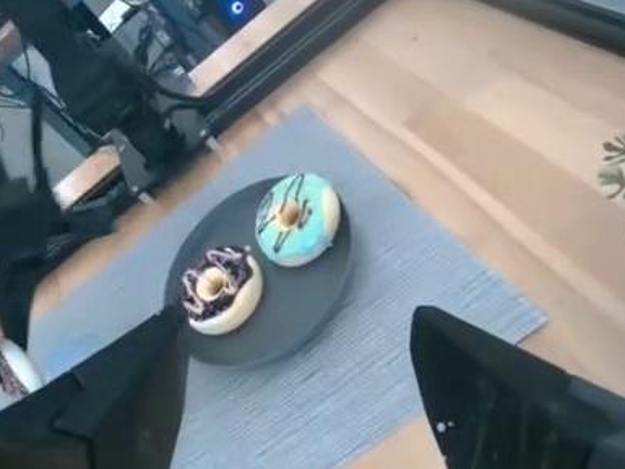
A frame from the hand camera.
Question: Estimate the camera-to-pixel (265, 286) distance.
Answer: 18.3 inches

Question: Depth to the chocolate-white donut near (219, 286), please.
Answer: 18.2 inches

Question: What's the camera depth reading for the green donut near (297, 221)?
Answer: 17.6 inches

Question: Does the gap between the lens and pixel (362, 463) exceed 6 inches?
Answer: yes

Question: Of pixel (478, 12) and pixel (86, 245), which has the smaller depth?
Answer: pixel (478, 12)

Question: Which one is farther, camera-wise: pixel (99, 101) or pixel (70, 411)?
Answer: pixel (99, 101)

